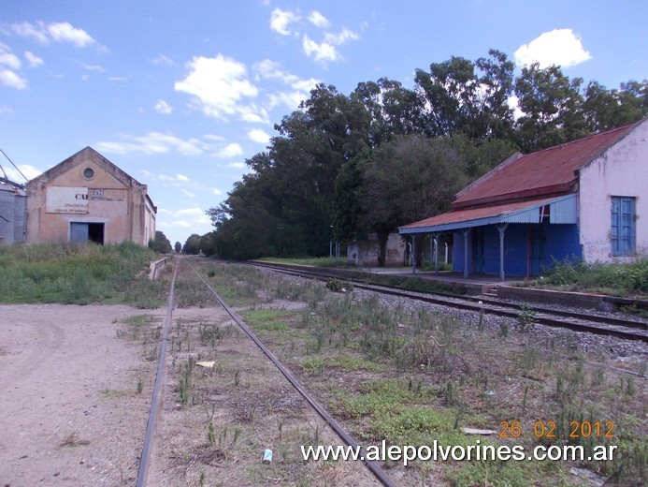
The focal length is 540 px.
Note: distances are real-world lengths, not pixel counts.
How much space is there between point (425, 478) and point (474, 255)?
84.2ft

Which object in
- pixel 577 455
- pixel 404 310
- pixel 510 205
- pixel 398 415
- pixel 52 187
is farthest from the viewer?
pixel 52 187

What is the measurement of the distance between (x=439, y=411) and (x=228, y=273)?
29.0 metres

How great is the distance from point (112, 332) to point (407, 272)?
24622 millimetres

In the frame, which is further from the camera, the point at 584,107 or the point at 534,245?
the point at 584,107

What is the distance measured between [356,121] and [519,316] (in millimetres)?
53332

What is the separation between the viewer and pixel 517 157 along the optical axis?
3136 centimetres

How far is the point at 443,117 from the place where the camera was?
208 feet

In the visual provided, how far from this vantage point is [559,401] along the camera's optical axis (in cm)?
579

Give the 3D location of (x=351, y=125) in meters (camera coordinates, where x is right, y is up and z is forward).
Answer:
(3.19, 13.93, 63.38)

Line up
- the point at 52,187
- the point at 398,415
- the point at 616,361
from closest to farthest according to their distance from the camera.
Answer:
the point at 398,415 → the point at 616,361 → the point at 52,187

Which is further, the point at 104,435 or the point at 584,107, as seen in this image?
the point at 584,107

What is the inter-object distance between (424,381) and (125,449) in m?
3.73

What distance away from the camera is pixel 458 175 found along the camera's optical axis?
109 feet

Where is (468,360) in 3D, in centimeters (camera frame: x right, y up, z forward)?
(211, -171, 790)

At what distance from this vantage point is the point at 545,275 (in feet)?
70.0

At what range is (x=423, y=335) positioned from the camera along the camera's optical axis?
9.43m

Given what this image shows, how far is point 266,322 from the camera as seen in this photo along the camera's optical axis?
12375 mm

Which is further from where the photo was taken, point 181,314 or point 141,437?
point 181,314

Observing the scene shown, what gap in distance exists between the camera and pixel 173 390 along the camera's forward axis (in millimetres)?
6723

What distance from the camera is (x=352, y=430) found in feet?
16.9

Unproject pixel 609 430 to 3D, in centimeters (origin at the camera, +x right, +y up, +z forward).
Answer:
(254, -166, 479)

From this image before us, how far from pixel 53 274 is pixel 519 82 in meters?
50.3
